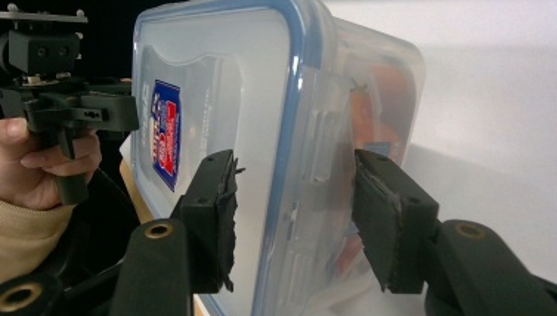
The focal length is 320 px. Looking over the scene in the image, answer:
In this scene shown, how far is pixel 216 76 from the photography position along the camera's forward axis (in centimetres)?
13.7

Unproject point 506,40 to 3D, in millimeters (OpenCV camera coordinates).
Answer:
(116, -60, 167)

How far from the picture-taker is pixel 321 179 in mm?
90

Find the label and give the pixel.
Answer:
(164, 135)

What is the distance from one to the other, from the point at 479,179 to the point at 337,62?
0.332 feet

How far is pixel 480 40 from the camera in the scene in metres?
0.176

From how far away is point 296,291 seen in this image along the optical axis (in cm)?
9.6

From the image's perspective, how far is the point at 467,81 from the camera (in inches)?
6.68

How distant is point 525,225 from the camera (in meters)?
0.128

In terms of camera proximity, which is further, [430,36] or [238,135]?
[430,36]

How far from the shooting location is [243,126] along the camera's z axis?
0.373 ft

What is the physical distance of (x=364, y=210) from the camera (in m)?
0.089

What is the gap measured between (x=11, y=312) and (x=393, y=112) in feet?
0.375

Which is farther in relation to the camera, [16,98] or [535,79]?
[16,98]

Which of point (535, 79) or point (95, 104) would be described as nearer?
point (535, 79)

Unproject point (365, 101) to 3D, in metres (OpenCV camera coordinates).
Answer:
(0.026, -0.017, 0.099)

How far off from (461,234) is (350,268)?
0.205ft

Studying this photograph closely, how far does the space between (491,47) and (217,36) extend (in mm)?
141
